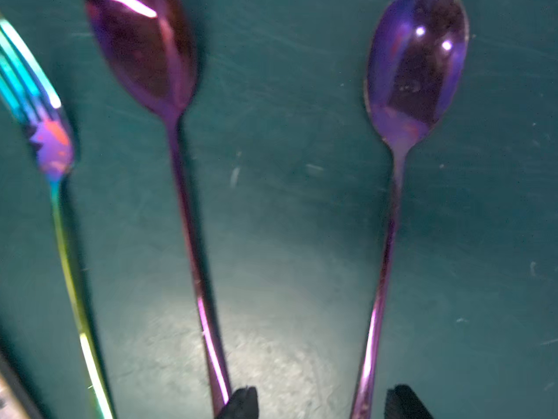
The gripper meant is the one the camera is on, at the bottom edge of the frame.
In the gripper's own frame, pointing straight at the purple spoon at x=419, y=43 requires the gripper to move up.
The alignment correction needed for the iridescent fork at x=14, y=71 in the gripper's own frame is 14.0 cm to the left and 9.3 cm up.
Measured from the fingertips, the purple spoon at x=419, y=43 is 12.8 cm away.
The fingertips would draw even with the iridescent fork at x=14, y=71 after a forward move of 8.6 cm.
